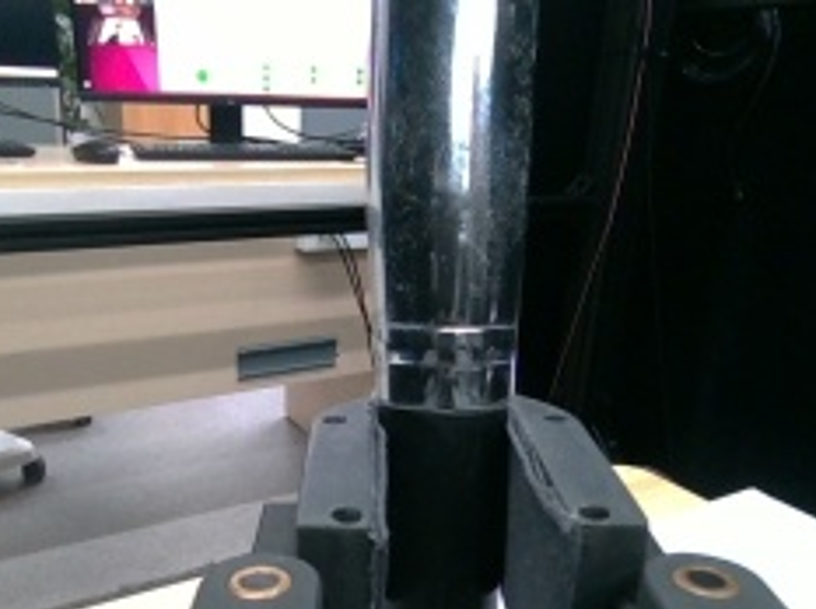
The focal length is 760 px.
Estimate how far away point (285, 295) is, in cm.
143.4
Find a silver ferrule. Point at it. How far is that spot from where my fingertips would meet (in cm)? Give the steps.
Where the fingertips would meet: at (426, 469), depth: about 11.4 cm
Silver ferrule: at (450, 75), depth: about 8.6 cm
Forward = object depth - fingertip depth = 8.6 - 11.4 = -2.8 cm
Right of the fingertips: about 0.0 cm
Down from the fingertips: about -4.7 cm
Total distance = sqrt(forward^2 + right^2 + down^2) = sqrt((-2.8)^2 + 0.0^2 + (-4.7)^2) = 5.5 cm
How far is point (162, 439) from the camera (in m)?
2.045
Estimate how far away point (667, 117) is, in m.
1.237
